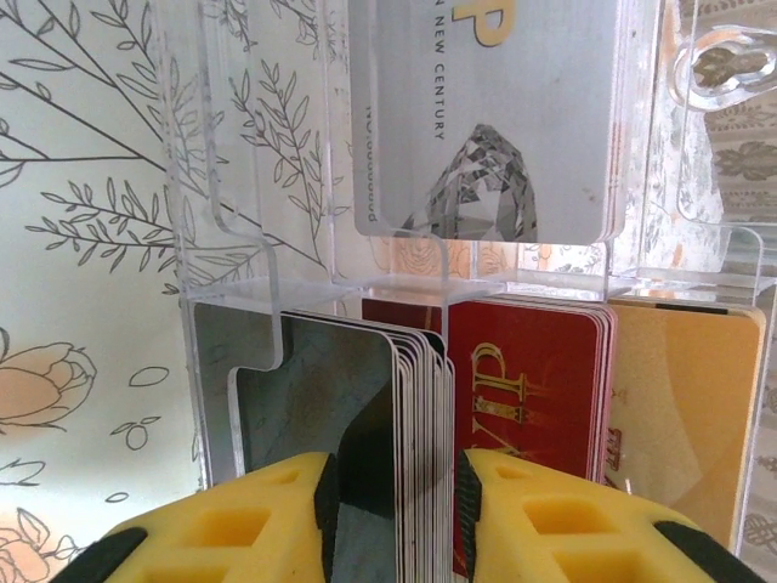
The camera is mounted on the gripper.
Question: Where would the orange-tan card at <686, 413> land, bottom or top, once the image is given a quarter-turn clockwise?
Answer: Bottom.

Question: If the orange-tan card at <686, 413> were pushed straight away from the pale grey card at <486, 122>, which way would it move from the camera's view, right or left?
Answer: Right.

